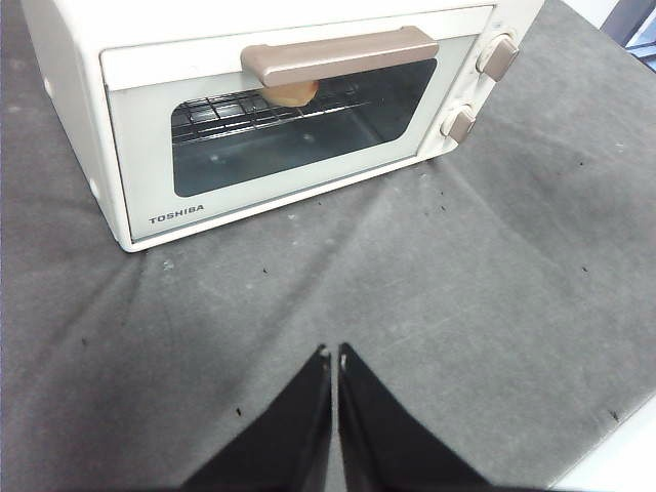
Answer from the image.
1. How far is the oven at (277, 122) from the end effector fingertips? (in cm)
around 38.3 cm
